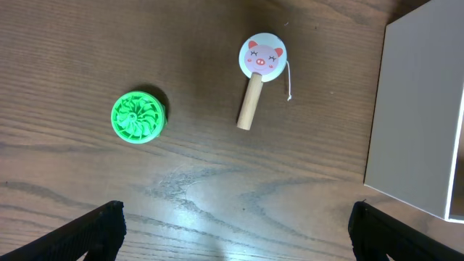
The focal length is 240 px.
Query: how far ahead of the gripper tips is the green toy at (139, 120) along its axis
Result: 0.140 meters
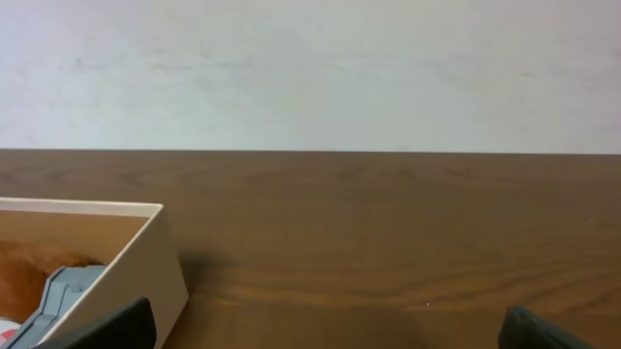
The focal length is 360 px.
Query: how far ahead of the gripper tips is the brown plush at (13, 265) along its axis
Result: 0.129 meters
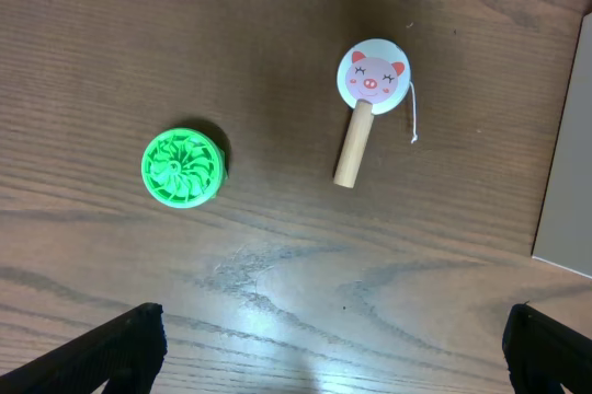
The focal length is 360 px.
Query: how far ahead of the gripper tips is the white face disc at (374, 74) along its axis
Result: 0.180 meters
